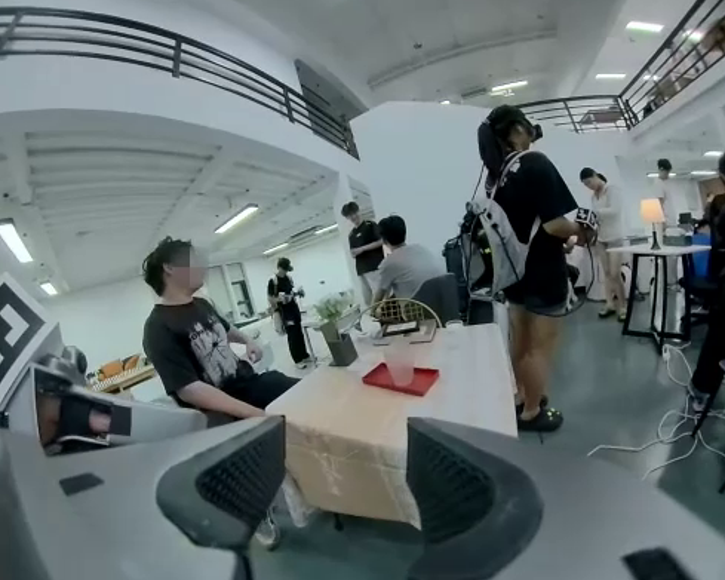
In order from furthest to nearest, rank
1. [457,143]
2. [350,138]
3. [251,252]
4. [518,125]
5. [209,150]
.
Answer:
[251,252] → [350,138] → [457,143] → [209,150] → [518,125]

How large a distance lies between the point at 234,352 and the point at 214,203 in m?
2.911

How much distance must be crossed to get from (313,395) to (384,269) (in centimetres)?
116.7

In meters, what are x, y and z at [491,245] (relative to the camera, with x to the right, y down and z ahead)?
(0.484, -0.170, 0.783)

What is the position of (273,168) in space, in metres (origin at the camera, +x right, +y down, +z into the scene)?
(-1.155, -1.634, 2.654)

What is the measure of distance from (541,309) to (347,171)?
330.8cm

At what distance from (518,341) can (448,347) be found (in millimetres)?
467

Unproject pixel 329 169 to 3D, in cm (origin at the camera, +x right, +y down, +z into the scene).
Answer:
(-43.1, -166.9, 288.8)

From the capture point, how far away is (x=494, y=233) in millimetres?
779

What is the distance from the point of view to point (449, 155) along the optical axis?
3133 millimetres

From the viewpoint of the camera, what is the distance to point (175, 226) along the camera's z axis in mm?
2814

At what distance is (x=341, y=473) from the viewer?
0.421 metres

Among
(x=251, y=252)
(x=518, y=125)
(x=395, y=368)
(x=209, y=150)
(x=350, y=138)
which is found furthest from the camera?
(x=251, y=252)

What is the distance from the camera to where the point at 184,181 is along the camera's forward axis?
6.762 feet

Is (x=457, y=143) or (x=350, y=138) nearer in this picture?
(x=457, y=143)

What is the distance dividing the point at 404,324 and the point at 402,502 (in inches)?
25.60

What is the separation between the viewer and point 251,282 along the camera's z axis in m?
5.038

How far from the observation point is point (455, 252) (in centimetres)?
276.9

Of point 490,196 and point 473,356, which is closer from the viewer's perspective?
point 473,356

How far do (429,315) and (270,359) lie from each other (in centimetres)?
167.3

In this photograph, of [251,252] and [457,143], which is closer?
[457,143]

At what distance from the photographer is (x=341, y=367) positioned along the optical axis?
0.754 metres

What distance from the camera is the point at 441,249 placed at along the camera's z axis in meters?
3.397
